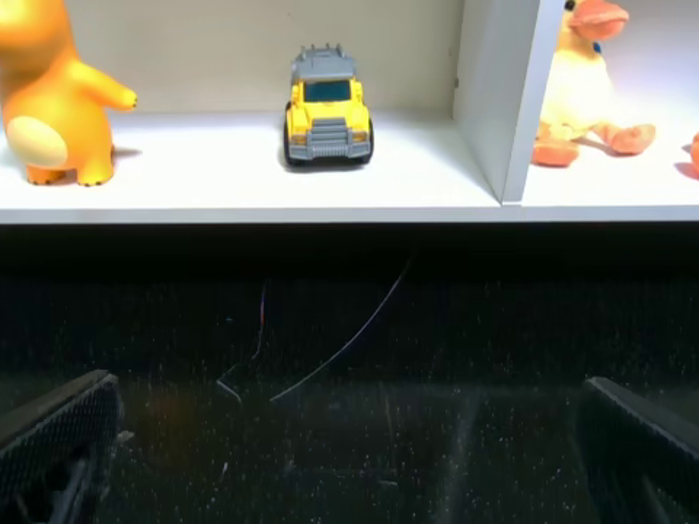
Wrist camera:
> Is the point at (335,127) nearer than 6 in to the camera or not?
No.
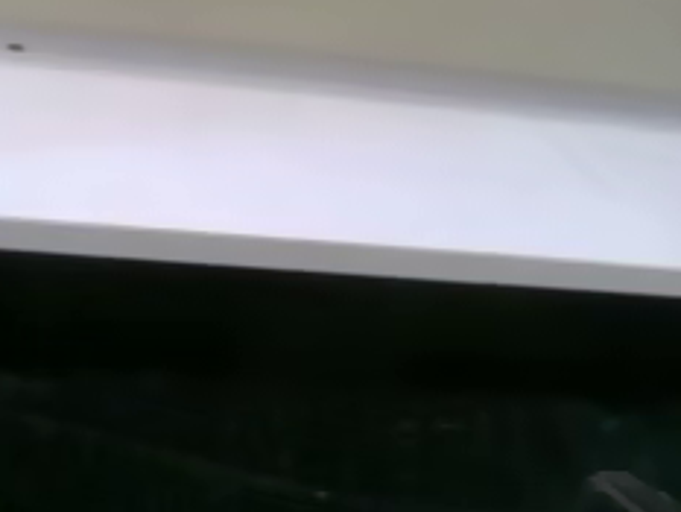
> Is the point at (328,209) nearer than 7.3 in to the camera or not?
No.
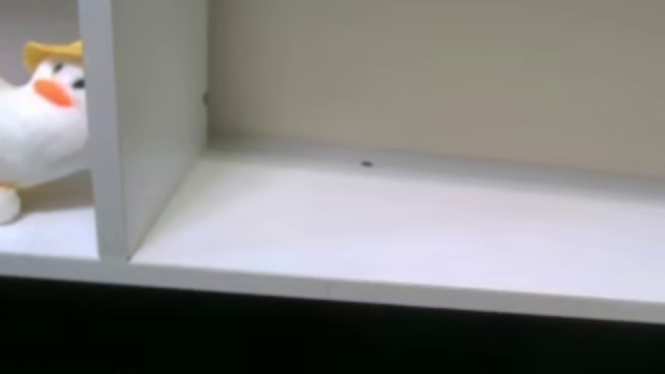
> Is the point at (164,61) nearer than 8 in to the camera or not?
No.
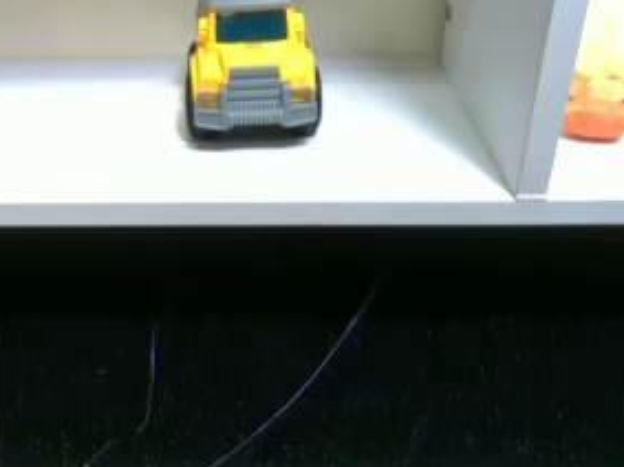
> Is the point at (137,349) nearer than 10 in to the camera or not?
No.
